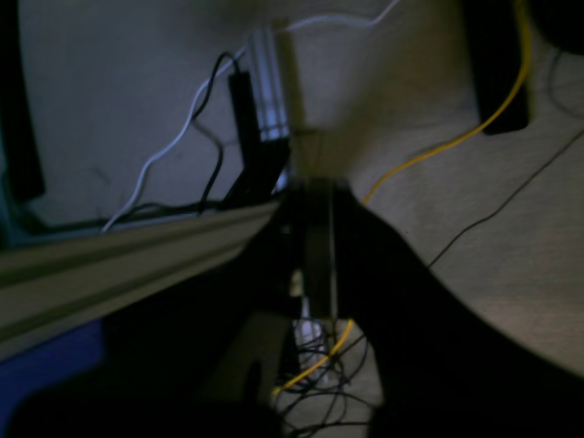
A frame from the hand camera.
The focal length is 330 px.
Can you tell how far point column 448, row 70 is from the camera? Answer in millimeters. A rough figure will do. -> The depth is 668 mm.
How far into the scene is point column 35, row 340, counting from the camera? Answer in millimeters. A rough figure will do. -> About 244 mm.
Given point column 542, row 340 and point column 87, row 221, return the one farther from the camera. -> Point column 87, row 221 is farther.
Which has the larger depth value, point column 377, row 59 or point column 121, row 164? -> Point column 121, row 164, it's more distant.
